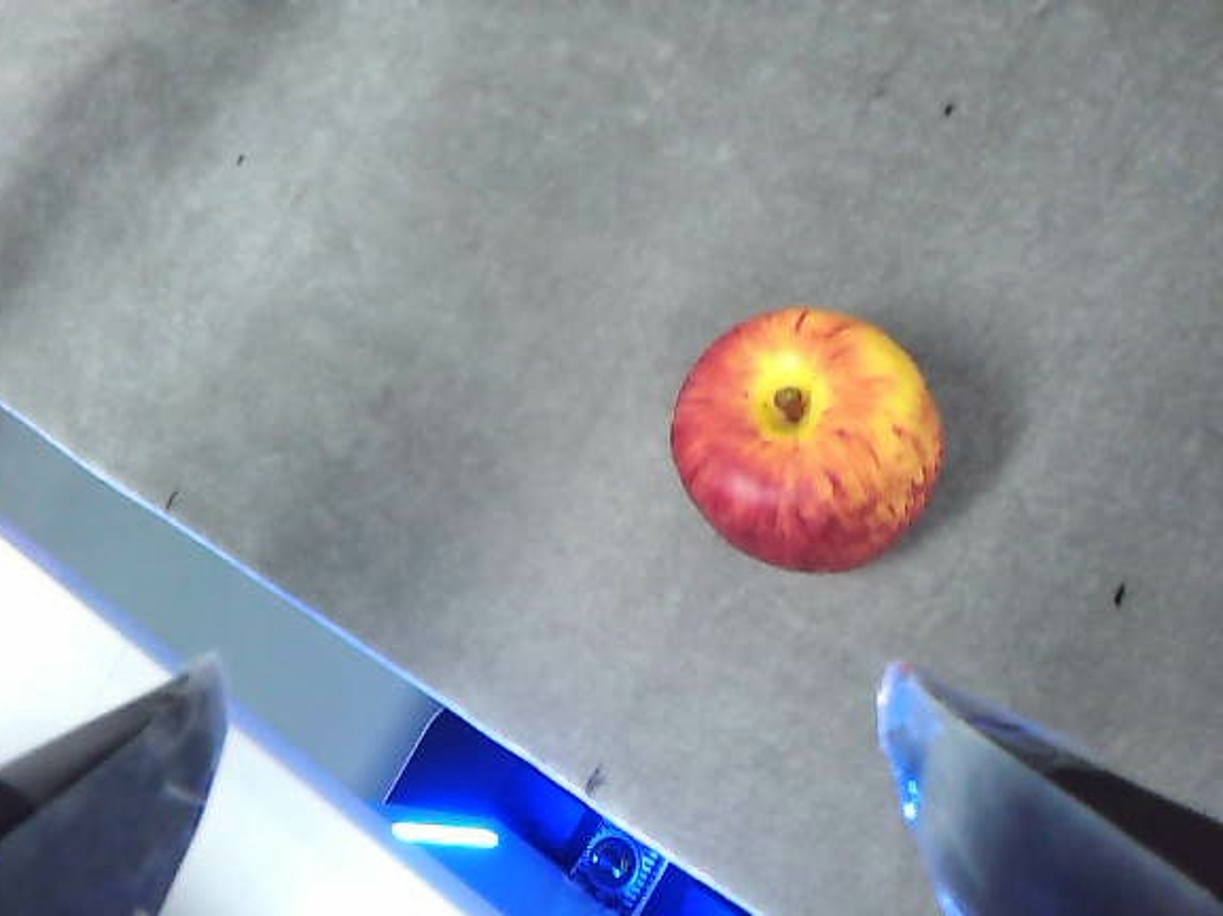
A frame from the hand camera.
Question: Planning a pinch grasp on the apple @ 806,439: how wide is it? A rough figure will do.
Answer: Something like 7 cm.

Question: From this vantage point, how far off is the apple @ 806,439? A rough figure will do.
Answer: Roughly 25 cm from the viewpoint.

